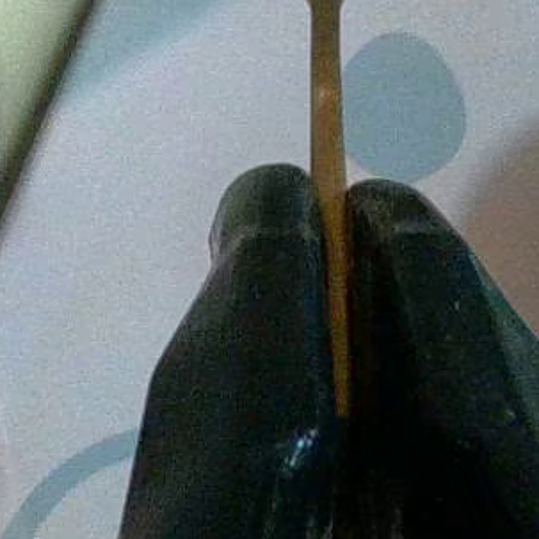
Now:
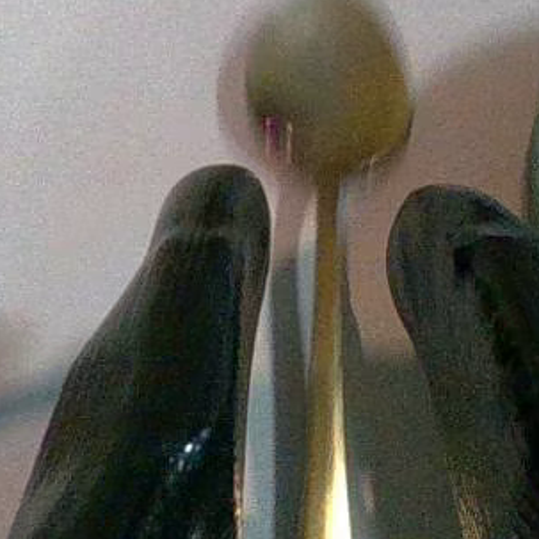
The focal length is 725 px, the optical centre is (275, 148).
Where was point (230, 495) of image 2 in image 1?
on the gripper
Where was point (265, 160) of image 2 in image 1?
hidden
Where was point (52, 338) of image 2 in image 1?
hidden
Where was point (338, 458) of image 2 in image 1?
hidden
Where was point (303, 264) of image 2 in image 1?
hidden
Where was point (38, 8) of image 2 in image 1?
[164, 107]
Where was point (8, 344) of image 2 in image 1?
hidden
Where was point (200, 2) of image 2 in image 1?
[297, 98]
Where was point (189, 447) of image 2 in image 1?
on the gripper
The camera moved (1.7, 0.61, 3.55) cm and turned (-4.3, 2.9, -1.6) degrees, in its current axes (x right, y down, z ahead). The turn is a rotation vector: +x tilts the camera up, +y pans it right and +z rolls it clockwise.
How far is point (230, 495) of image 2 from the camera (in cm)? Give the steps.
In image 1: it moves with the camera, so can't triangulate
Estimated depth ~ 6.4 cm
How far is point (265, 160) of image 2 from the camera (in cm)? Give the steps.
In image 1: hidden, so can't triangulate
Estimated depth ~ 16.2 cm
